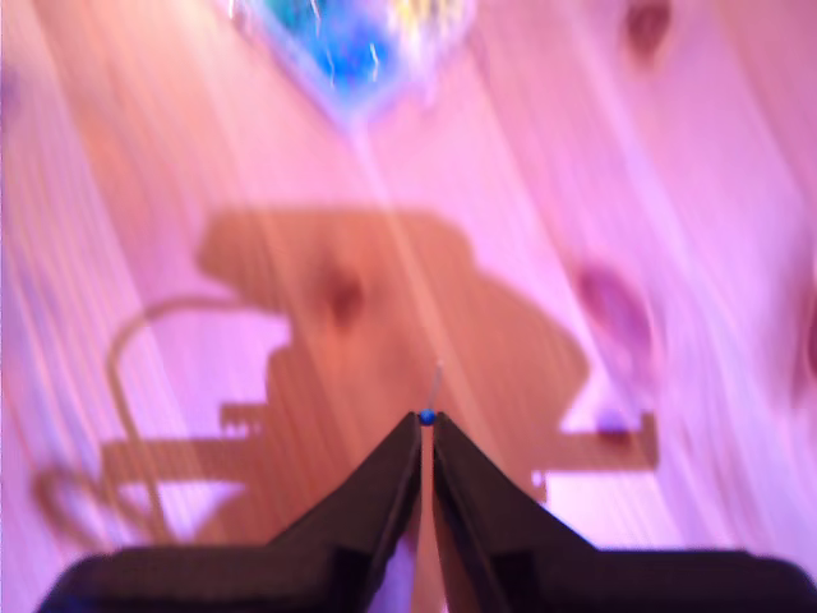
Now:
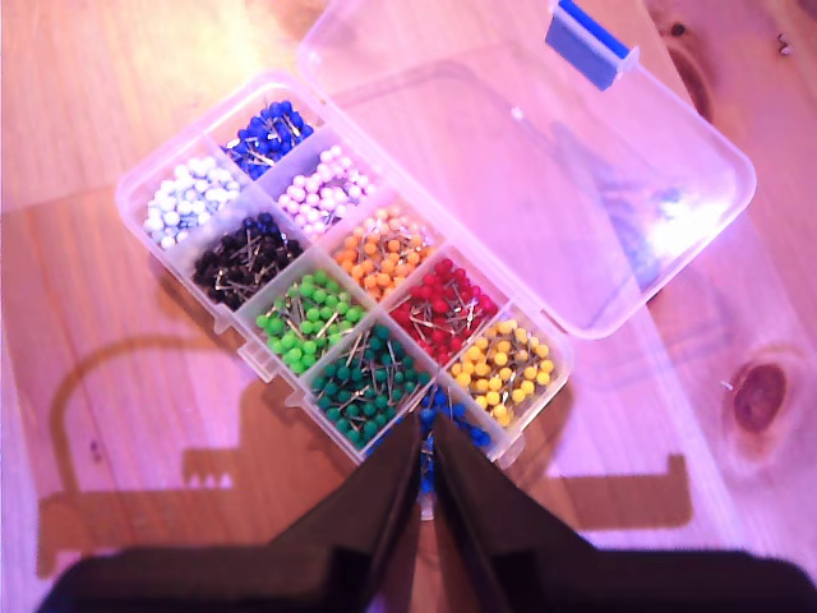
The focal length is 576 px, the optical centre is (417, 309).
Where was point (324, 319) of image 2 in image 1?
out of view
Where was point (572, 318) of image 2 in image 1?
out of view
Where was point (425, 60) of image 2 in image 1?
out of view
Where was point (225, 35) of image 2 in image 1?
out of view
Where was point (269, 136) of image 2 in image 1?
out of view
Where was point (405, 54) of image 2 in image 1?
out of view
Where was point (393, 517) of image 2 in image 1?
on the gripper
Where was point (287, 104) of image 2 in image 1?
out of view
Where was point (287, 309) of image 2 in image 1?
out of view
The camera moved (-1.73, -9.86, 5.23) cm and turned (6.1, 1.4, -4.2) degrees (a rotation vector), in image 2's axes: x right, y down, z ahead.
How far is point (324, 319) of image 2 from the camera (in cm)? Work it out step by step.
Match in image 1: out of view, so can't triangulate
Estimated depth ≈ 16.7 cm
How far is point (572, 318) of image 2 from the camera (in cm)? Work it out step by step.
Match in image 1: out of view, so can't triangulate
Estimated depth ≈ 18.0 cm
